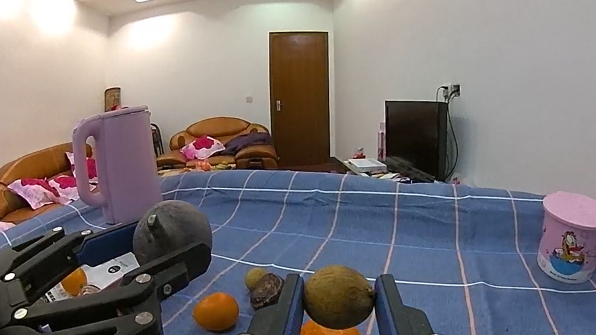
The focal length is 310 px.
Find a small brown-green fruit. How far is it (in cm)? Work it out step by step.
Position in the image: (339, 297)
Edges: (339, 265), (339, 329)
Size in pixels = 329 - 265 = 64 px
Physical size: about 2.4 cm
Depth = focal length * physical size / size in pixels = 310 * 2.4 / 64 = 11.6 cm
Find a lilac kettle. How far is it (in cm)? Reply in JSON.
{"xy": [129, 187], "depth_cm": 47.6}
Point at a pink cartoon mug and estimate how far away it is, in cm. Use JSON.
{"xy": [581, 237], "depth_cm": 25.4}
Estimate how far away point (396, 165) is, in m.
2.11
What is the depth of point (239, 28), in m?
3.75
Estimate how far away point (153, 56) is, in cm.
351.6
